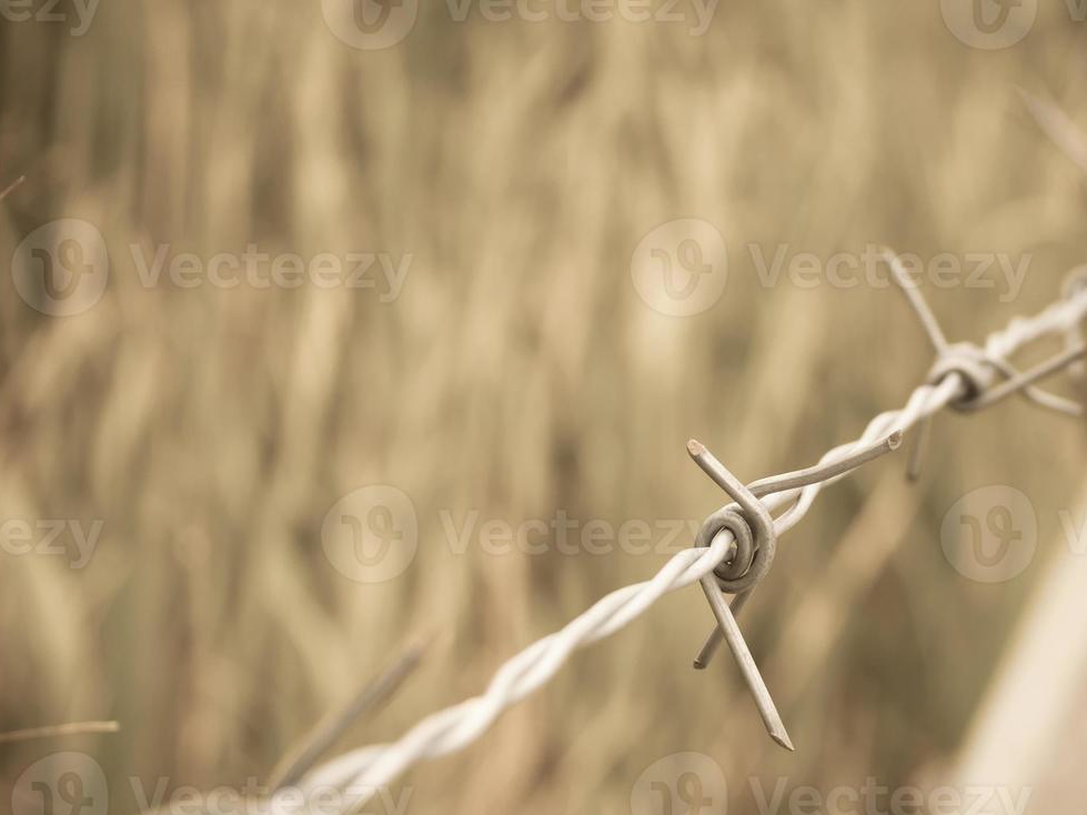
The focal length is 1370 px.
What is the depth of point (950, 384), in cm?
19.5
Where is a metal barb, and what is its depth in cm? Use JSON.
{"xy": [745, 575], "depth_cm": 16.0}
